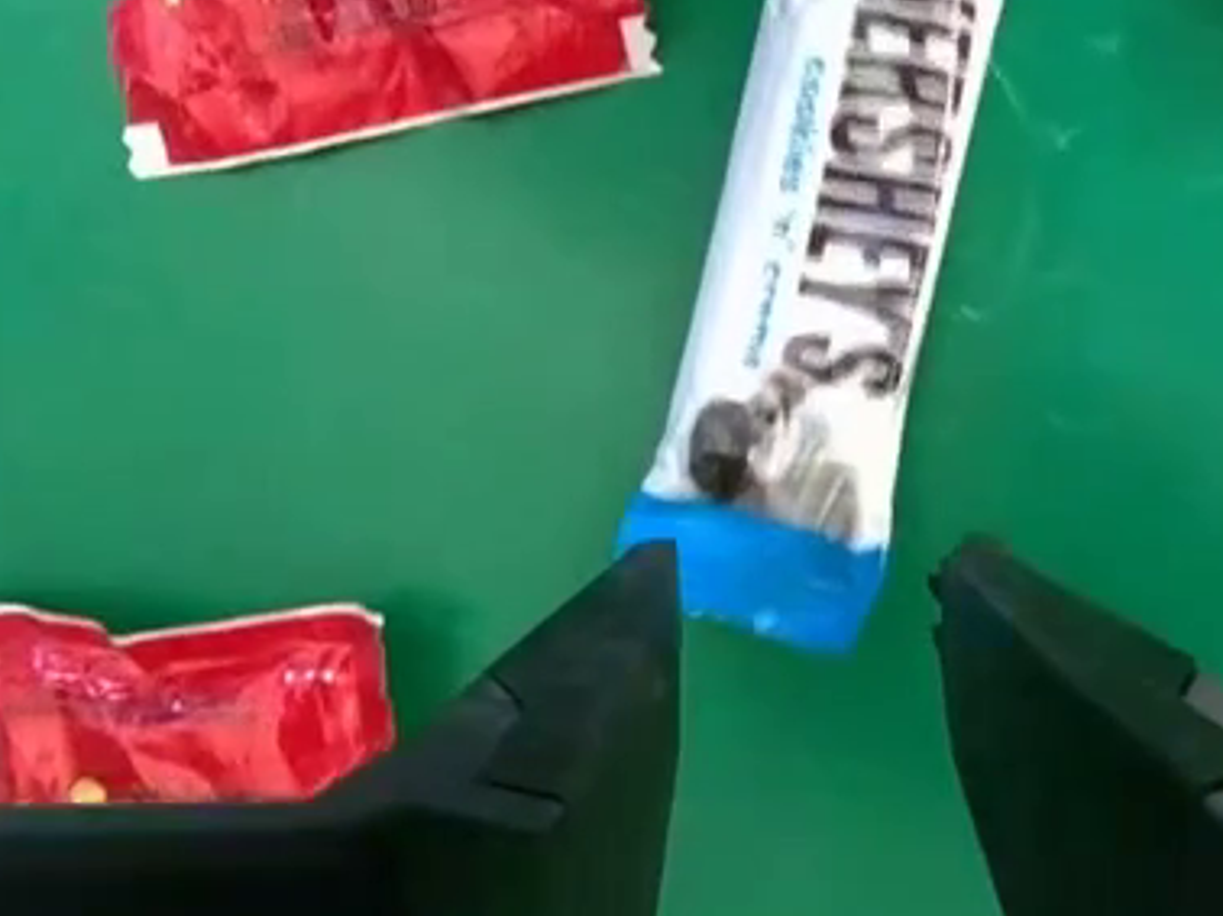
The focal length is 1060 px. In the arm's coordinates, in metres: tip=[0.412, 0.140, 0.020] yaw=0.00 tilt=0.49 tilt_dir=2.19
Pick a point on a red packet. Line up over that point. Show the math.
Red packet: pixel (231, 710)
Spot straight below the gripper: (850, 560)
Error right in the picture ≈ -0.083 m
Error up in the picture ≈ -0.023 m
Picture right, in the arm's axes = (cos(yaw), sin(yaw)) = (cos(0.00), sin(0.00)) = (1.000, 0.000)
Picture up, in the arm's axes = (-sin(yaw), cos(yaw)) = (0.000, 1.000)
Move = error right * picture right + error up * picture up = -0.083 * (1.000, 0.000) + (-0.023) * (0.000, 1.000) = (-0.083, -0.023) m
Target = tip + move = (0.412, 0.140) + (-0.083, -0.023) = (0.329, 0.117) m
Distance to move = sqrt((-0.083)^2 + (-0.023)^2) = 0.086 m
Lined up to begin with (within 0.02 m)? 0.086 >= 0.02, so no
